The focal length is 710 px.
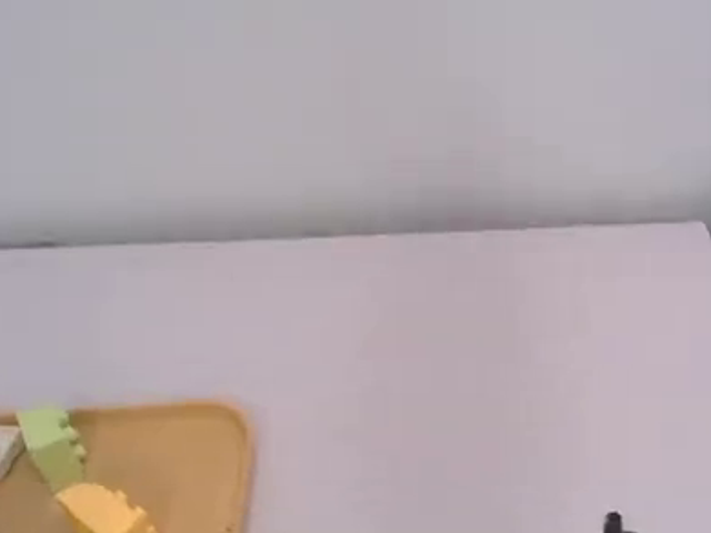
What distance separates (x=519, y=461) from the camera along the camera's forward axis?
397mm

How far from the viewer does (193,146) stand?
0.566 metres

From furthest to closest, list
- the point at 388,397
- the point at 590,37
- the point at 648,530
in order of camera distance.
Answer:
the point at 590,37 → the point at 388,397 → the point at 648,530

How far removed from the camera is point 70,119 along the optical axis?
557 mm

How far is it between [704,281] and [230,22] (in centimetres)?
38.0

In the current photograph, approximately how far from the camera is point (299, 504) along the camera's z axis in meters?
0.394

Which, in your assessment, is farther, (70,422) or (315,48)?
(315,48)

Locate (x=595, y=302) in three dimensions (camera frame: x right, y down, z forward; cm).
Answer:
(17.1, 2.6, 48.9)

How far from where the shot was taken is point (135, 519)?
36.5 centimetres

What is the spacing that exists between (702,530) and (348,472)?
0.198 m

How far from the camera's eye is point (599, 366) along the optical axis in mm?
444

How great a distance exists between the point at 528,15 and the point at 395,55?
3.73 inches

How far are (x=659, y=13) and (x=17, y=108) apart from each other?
46.1 cm

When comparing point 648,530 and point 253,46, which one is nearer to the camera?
point 648,530

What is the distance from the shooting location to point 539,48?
1.626ft

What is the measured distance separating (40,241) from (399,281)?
316mm

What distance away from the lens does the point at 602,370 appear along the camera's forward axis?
441 mm

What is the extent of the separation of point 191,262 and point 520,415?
285 millimetres

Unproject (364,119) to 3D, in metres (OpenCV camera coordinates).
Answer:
(0.008, -0.109, 0.541)

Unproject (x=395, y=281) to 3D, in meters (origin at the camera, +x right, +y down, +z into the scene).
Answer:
(0.031, 0.011, 0.529)

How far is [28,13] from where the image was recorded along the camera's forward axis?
20.04 inches

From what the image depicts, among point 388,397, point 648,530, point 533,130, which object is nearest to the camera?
point 648,530

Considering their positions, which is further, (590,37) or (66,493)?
(590,37)
